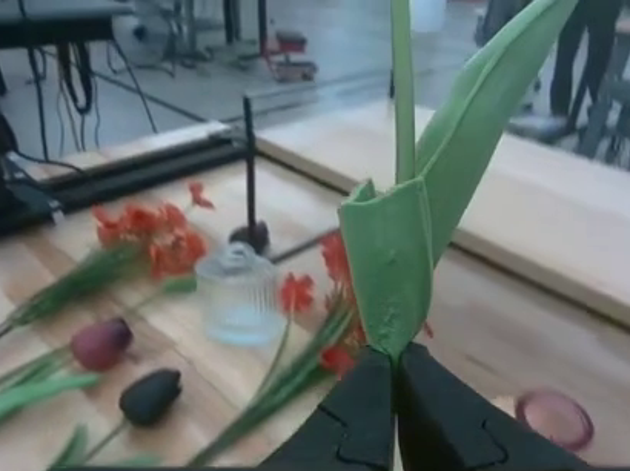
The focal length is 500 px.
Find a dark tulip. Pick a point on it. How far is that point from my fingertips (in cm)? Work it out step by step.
Where the fingertips would meet: pixel (391, 363), depth ≈ 10.9 cm
Dark tulip: pixel (151, 393), depth ≈ 35.0 cm
Ahead = object depth − fingertip depth = 35.0 − 10.9 = 24.1 cm
Right of the fingertips ≈ -14.5 cm
Down from the fingertips ≈ 6.3 cm
Straight-line distance = √(ahead² + right² + down²) = √(24.1² + (-14.5)² + 6.3²) = 28.8 cm
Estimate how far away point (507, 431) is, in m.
0.068
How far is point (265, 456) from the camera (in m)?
0.344
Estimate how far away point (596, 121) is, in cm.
282.2
